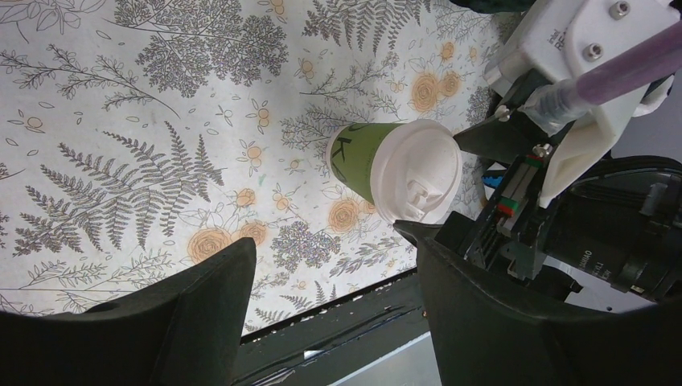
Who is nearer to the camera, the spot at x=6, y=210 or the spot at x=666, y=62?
The spot at x=666, y=62.
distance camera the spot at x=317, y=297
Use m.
0.41 m.
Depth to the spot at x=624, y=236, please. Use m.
0.15 m.
